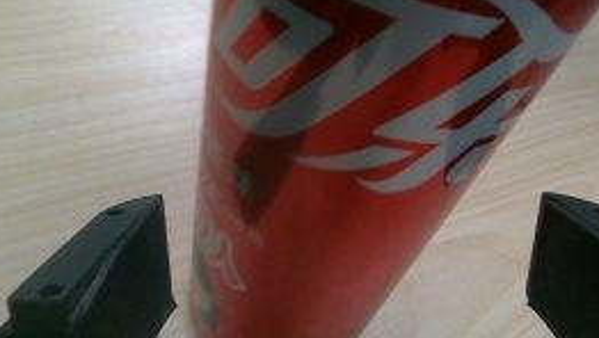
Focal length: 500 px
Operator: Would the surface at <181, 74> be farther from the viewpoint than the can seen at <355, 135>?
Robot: Yes
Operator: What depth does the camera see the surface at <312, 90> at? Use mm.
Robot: The surface at <312, 90> sits about 75 mm away.
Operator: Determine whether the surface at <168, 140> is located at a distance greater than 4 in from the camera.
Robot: Yes
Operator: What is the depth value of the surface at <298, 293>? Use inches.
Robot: 4.3 in, roughly.
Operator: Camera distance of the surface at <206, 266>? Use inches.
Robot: Roughly 4.2 in from the viewpoint.
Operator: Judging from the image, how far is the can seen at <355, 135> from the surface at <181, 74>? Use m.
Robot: Best guess: 0.173 m.
